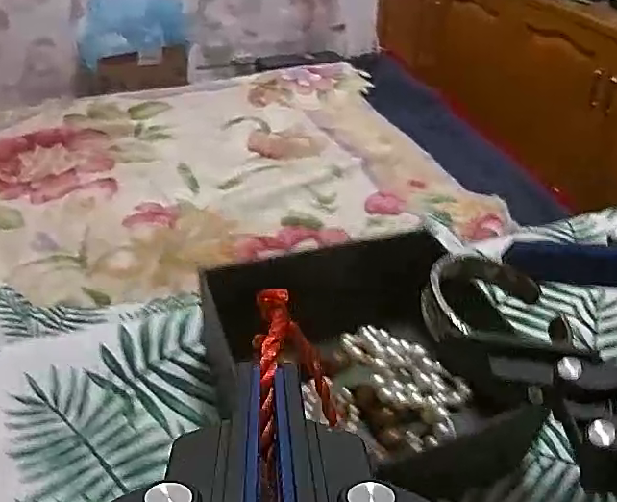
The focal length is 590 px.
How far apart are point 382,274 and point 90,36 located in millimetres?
1823

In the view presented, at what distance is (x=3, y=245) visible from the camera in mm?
823

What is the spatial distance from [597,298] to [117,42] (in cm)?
177.7

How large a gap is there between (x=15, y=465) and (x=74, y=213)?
0.727m

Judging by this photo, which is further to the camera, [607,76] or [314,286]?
[607,76]

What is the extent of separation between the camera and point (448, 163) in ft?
3.678

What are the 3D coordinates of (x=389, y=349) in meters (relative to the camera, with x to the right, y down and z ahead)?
(0.039, 0.047, 0.280)

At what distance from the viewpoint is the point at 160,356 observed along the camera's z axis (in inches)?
12.05

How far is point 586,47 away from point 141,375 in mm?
1522

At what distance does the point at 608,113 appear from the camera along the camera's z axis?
1389mm

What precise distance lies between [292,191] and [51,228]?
401 mm

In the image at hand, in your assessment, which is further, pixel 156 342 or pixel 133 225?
pixel 133 225

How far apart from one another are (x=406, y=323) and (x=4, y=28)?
1.876 meters

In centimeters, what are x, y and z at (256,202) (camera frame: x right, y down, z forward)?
(-8.5, -7.9, 96.0)

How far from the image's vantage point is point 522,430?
0.233 m

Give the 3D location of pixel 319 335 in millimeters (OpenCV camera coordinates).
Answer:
(6, 46, 321)

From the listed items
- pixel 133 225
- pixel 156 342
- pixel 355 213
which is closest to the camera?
pixel 156 342

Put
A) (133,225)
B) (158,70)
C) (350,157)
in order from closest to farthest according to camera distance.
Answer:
(133,225) < (350,157) < (158,70)

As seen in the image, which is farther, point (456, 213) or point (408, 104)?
point (408, 104)

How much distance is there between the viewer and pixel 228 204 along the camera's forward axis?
951 mm

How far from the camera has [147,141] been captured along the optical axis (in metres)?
1.126

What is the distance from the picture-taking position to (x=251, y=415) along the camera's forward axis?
0.105 m

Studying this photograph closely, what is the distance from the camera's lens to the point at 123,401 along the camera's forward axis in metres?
0.281
